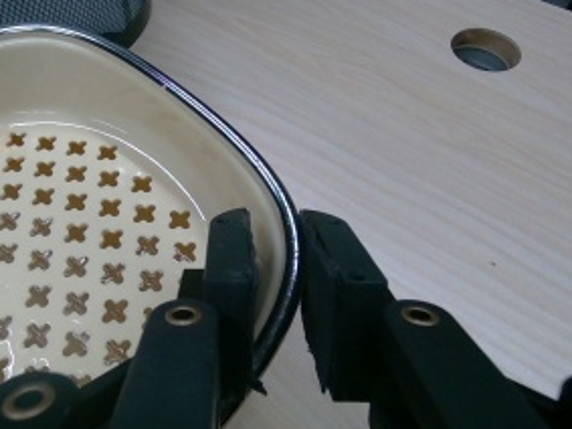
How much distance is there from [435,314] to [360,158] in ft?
0.70

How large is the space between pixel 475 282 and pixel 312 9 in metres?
0.25

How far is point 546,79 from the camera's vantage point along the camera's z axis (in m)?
0.33

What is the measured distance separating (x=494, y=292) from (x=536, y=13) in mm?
257

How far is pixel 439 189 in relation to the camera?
275 mm

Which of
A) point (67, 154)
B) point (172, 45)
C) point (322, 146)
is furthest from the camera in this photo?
point (172, 45)

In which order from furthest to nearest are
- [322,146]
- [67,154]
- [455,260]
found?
[322,146], [455,260], [67,154]

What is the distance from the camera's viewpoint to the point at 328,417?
202 millimetres

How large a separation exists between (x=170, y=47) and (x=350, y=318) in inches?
11.95

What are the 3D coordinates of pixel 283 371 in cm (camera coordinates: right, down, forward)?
(-0.1, 7.5, 21.1)

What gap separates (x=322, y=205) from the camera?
0.862ft

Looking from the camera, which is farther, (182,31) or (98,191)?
(182,31)

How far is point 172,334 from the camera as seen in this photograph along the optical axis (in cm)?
6.7

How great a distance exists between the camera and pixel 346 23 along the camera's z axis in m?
0.35

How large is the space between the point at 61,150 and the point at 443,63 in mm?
273

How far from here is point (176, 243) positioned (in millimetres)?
170

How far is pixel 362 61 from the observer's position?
0.33 meters

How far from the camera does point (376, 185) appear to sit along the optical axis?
0.27 m

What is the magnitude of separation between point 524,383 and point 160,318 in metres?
0.21

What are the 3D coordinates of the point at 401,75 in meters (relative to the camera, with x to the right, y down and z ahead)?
(0.081, -0.099, 0.325)

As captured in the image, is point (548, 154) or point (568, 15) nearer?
point (548, 154)

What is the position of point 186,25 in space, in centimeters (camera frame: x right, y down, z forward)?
(-7.9, -15.1, 34.3)
